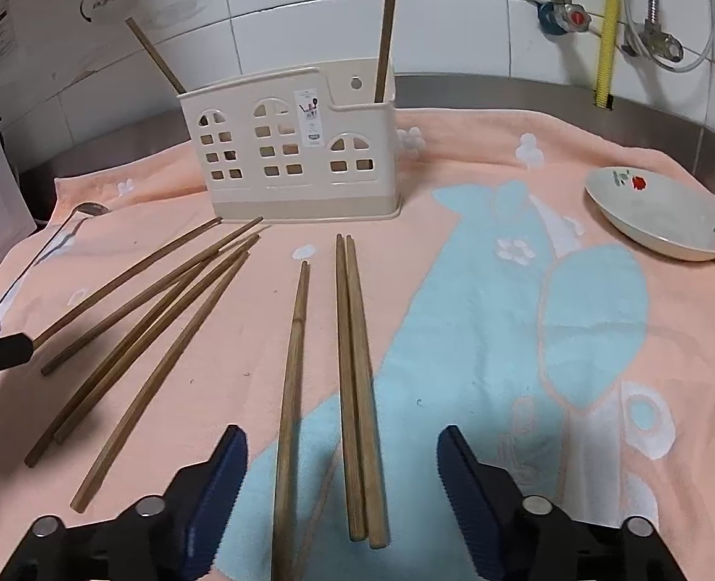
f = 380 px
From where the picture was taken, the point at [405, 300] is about 0.249 m away.
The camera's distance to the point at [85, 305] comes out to 0.285 m.
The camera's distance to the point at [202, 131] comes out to 0.315 m.
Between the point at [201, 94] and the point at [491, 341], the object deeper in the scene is the point at [201, 94].
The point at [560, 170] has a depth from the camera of 0.396 m.
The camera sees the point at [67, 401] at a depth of 0.199 m.
